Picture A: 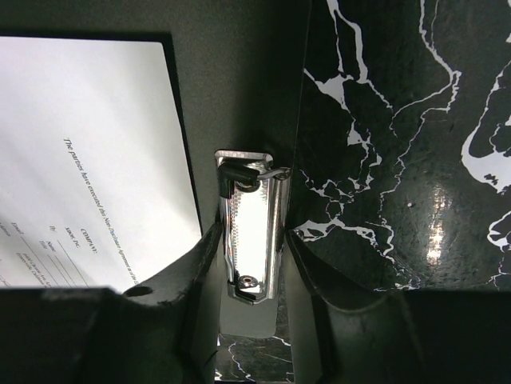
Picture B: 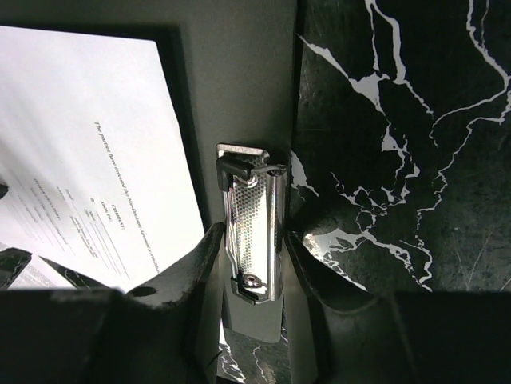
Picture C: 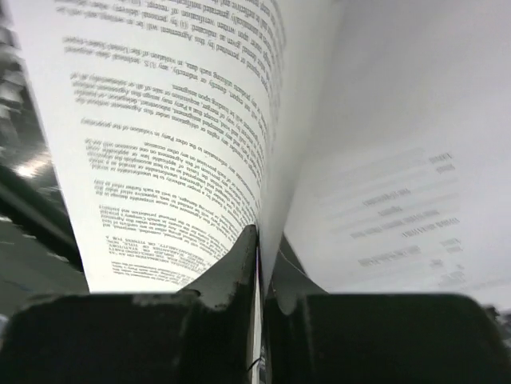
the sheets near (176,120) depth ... 17.7 cm
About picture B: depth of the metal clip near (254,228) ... 14.4 cm
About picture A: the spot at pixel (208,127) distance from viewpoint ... 11.4 cm
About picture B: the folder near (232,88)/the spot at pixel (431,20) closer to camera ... The spot at pixel (431,20)
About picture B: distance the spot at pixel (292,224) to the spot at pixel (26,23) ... 14.3 cm
